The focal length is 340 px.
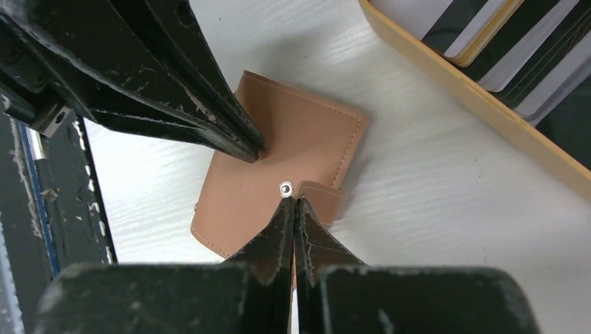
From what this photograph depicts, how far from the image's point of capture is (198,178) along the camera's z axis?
0.728ft

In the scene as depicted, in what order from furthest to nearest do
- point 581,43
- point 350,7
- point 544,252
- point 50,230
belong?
point 50,230 → point 350,7 → point 544,252 → point 581,43

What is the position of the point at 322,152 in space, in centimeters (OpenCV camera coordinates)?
(1.4, -0.8, 17.9)

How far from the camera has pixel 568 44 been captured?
0.441 ft

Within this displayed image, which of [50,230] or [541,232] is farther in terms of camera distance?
[50,230]

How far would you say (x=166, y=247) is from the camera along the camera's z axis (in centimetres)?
23.3

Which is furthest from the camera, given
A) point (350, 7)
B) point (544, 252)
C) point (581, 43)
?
point (350, 7)

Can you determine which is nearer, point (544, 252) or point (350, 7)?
point (544, 252)

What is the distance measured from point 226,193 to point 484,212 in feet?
0.454

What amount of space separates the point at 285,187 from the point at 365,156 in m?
0.047

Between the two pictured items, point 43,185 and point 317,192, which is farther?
point 43,185

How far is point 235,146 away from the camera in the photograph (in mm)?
163

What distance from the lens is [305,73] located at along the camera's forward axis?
19.4 cm

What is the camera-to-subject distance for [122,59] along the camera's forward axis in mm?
105

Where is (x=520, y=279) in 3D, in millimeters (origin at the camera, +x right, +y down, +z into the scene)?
(108, 54, 158)

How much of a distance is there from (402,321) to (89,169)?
0.283m

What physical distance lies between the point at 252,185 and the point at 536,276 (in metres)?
0.149

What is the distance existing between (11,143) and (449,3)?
1.131 feet

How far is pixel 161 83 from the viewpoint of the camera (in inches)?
4.77

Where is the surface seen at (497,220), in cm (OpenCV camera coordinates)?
(9.8, 2.6, 16.1)

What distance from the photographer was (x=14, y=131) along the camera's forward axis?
0.280m

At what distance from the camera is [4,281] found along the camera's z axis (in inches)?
11.51

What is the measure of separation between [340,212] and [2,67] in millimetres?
153
